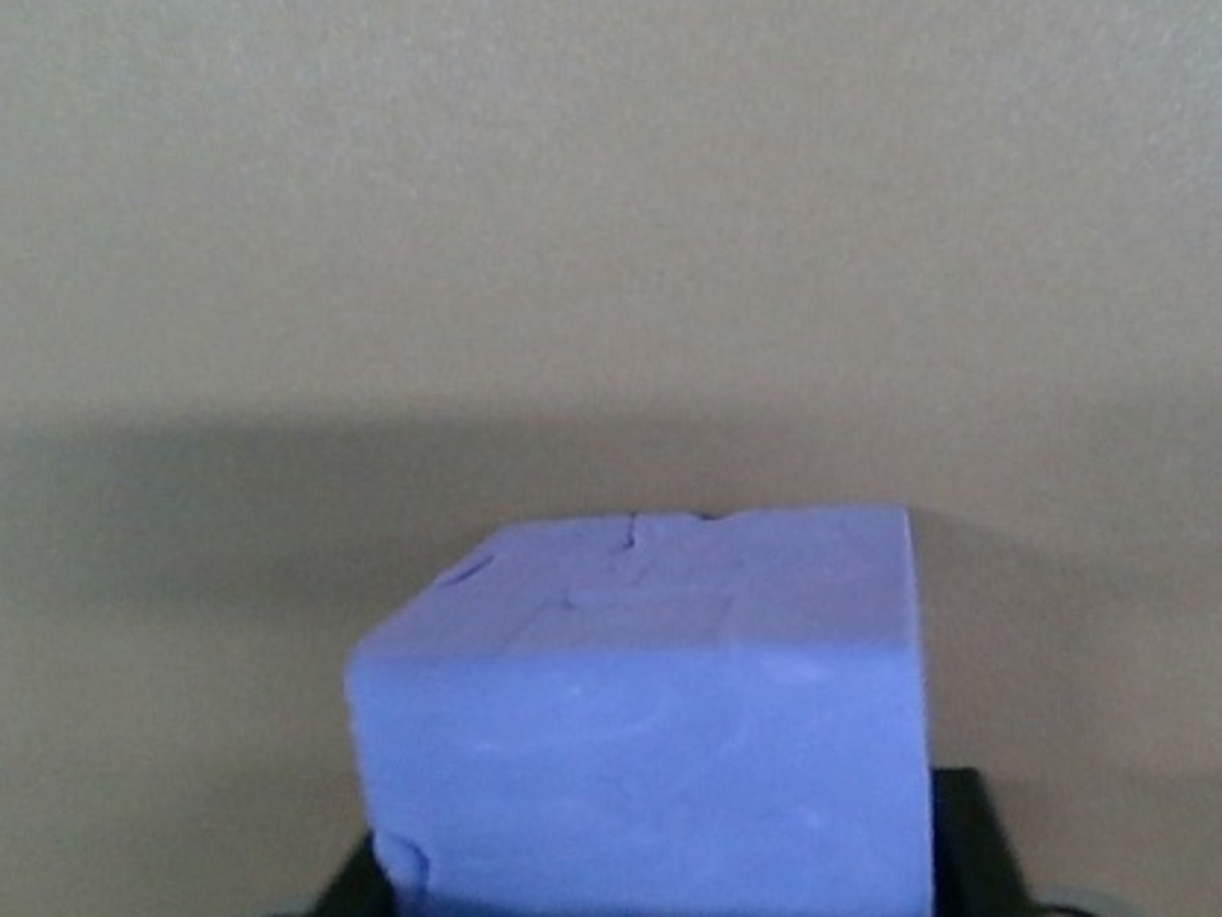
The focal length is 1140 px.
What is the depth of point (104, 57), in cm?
17.9
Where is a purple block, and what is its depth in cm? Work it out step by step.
Location: (641, 730)
Endpoints: (371, 821), (925, 798)
Apparent size = √((925 - 371)² + (821 - 798)²) = 554 px
True size ≈ 6.0 cm
Depth = focal length × true size / apparent size = 1140 × 6.0 / 554 = 12.3 cm
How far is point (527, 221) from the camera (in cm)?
17.4
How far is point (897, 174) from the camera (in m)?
0.165
